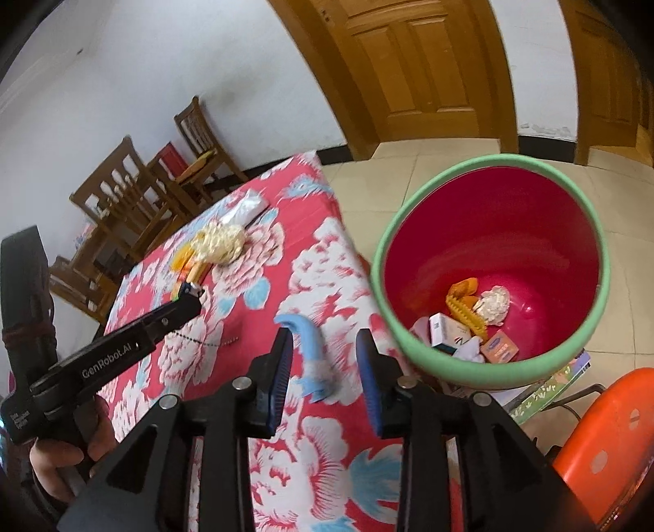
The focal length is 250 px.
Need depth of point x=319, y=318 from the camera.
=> 192 mm.
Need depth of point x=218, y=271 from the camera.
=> 302 mm.
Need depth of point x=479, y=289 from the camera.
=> 376 mm.
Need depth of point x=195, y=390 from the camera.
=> 197 mm.
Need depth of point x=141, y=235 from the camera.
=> 1009 mm.
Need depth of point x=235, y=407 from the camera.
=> 66 mm.
